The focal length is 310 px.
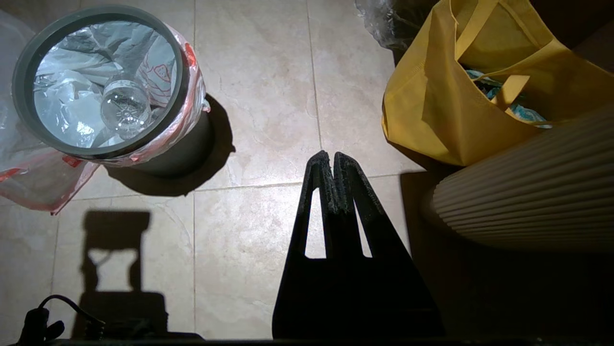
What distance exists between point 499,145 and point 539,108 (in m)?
0.153

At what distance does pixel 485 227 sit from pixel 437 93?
0.255m

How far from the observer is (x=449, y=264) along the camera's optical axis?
68.9 centimetres

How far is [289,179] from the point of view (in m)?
0.723

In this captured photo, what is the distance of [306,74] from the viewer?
2.564 ft

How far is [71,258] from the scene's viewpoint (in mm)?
673

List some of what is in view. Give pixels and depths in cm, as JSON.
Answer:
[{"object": "ribbed cream column", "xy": [527, 191], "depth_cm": 38.2}]

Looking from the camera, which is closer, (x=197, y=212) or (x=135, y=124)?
(x=135, y=124)

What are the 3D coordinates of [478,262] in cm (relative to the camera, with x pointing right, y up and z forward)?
(38.6, -20.3, 69.2)

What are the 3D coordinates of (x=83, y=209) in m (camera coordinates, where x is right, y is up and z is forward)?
(-0.517, -0.083, 0.698)

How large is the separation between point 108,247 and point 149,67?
414 mm

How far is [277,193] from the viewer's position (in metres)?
0.715

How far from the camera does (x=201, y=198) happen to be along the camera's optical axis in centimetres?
71.0

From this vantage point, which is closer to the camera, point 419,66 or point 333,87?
point 419,66

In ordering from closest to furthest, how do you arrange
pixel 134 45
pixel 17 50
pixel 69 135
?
pixel 69 135, pixel 134 45, pixel 17 50

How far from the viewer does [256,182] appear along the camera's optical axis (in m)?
0.720

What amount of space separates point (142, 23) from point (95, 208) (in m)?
0.435

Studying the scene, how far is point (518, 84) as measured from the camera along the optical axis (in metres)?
0.438
